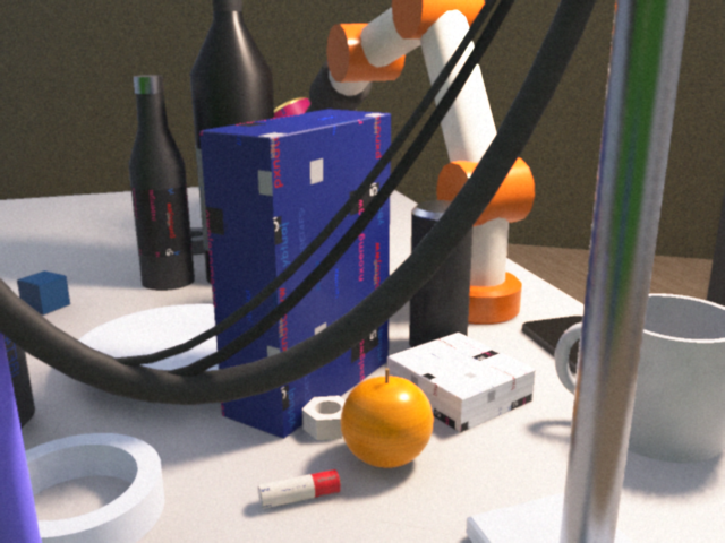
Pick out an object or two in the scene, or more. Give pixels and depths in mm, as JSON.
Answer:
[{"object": "bottle", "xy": [159, 194], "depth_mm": 764}, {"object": "box", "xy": [465, 380], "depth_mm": 534}, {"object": "block", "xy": [44, 291], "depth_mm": 727}, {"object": "nut", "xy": [323, 417], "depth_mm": 507}]

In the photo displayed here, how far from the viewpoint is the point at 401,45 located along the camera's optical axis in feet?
2.510

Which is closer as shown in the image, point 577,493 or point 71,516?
point 577,493

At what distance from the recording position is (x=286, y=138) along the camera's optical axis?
0.454 metres

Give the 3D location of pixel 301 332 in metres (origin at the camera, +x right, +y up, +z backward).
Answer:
(-0.043, -0.043, -0.506)

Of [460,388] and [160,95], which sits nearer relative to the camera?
[460,388]

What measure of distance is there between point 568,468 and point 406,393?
0.446 feet

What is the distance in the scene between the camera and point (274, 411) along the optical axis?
1.666 ft

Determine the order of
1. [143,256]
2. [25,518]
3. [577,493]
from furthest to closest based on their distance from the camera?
[143,256]
[577,493]
[25,518]

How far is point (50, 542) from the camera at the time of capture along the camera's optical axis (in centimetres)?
38.1

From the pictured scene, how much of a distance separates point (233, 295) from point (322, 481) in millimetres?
141

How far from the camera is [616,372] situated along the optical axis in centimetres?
31.9

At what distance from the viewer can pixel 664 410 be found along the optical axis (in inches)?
18.64

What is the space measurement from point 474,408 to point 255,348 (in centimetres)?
16.4

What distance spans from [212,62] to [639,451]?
21.26 inches

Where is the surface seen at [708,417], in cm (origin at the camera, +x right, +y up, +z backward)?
(22.9, -9.7, -47.2)

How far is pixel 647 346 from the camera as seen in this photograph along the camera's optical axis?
0.469 meters

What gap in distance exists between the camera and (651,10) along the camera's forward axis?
269mm
